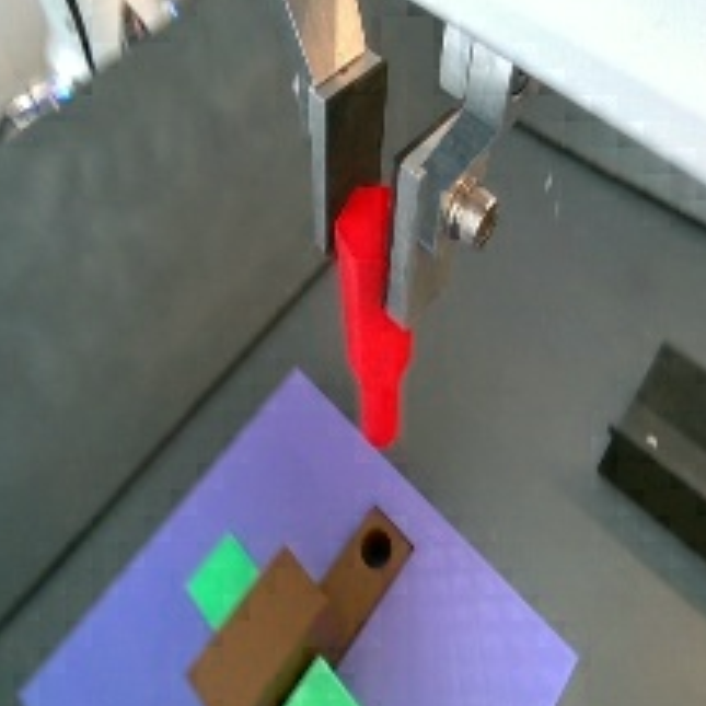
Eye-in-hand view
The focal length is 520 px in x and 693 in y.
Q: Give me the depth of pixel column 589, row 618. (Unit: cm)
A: 34.0 cm
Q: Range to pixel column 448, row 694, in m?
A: 0.279 m
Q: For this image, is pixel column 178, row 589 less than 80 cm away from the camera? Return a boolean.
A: true
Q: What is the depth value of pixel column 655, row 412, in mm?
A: 396 mm
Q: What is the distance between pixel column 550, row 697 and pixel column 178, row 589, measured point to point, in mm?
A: 220 mm
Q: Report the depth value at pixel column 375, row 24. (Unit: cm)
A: 51.5 cm
